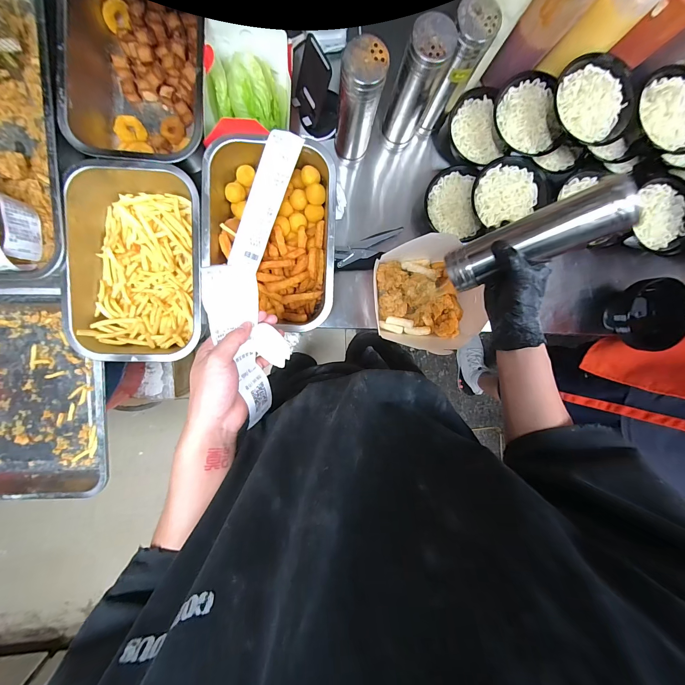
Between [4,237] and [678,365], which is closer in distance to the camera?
[4,237]

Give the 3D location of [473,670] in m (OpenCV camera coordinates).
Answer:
(0.060, 0.151, 0.141)

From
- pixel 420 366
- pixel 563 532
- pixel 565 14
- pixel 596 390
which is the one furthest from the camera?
pixel 420 366

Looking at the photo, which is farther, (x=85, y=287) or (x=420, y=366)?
(x=420, y=366)

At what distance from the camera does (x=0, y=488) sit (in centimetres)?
63.1

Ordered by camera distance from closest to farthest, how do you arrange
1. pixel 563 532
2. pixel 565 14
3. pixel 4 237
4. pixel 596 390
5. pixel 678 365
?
pixel 563 532 < pixel 565 14 < pixel 4 237 < pixel 678 365 < pixel 596 390

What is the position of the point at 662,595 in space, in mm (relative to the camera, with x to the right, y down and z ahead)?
(174, 137, 166)

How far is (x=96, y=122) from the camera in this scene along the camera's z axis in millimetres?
536

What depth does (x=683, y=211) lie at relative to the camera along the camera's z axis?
0.581 metres

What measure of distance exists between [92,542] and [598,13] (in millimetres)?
2555

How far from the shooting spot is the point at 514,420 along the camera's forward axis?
1.295ft

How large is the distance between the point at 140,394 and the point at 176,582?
2.943 feet

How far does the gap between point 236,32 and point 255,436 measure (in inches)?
25.66

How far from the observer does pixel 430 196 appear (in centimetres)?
58.5

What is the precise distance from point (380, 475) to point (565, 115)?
0.631m

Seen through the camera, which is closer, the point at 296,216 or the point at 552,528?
the point at 552,528

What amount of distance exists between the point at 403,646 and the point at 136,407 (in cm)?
125.0

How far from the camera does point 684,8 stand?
44.0 centimetres

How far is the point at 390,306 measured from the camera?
0.588 m

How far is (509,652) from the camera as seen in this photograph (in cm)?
14.5

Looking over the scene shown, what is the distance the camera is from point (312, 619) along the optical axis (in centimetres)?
16.4

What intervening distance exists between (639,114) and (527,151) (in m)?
0.169

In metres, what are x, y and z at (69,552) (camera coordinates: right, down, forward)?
(-1.389, 1.068, 1.561)
